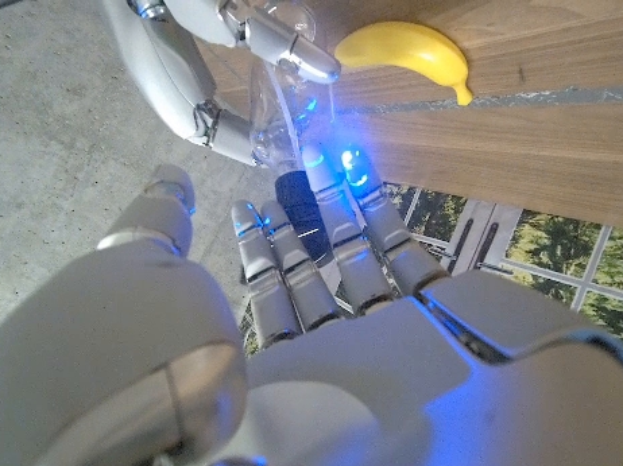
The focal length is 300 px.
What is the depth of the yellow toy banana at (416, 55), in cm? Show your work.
Actual size ≈ 13.0 cm
Edge pixels: (350, 34), (468, 73)
Size in the image = sqrt((468 - 350)^2 + (73 - 34)^2) = 124 px
Depth = focal length * actual size / size in the image = 300 * 13.0 / 124 = 31.5 cm
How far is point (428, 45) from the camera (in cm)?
29.0
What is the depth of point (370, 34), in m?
0.314
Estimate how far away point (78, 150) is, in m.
0.675
